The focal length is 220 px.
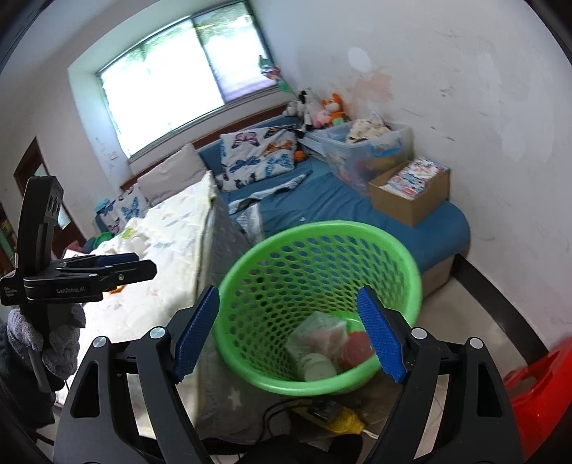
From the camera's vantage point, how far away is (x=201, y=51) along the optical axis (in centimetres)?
173.8

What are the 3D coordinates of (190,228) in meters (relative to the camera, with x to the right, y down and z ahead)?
(-0.214, -0.004, 0.452)

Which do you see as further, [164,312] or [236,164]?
[236,164]

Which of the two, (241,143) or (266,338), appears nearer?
(266,338)

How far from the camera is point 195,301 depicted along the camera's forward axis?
26.3 cm

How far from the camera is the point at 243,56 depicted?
6.183ft

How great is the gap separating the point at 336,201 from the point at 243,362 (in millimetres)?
809

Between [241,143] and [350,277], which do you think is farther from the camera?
[241,143]

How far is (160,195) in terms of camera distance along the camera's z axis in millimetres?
1580

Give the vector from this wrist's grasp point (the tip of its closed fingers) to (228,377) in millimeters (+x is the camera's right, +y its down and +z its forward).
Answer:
(-69, 133, 77)

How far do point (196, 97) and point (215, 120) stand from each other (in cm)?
39.7

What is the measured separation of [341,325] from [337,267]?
13.8cm

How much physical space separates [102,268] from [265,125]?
1.767m

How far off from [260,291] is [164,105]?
8.598 ft

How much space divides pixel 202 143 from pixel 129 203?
872 mm

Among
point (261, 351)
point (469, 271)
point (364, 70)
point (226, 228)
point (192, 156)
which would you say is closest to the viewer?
point (261, 351)

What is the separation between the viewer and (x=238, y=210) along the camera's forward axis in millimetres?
1226

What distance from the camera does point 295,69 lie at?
5.186 feet

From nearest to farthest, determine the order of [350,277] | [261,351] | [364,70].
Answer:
[261,351] → [350,277] → [364,70]

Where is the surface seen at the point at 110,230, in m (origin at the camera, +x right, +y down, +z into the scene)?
(-1.673, 0.002, 1.580)

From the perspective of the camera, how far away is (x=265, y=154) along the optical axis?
1.545 m

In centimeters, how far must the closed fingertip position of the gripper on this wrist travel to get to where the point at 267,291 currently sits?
26.3

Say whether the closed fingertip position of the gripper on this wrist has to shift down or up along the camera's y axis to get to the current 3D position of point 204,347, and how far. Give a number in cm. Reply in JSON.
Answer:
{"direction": "down", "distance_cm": 9.4}

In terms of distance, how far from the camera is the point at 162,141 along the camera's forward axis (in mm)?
2084

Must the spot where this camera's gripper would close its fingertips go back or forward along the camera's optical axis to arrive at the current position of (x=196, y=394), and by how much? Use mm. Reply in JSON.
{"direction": "forward", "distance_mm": 21}

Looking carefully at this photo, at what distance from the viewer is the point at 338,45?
863mm

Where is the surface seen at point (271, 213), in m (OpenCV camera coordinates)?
(-0.078, -0.078, 1.031)
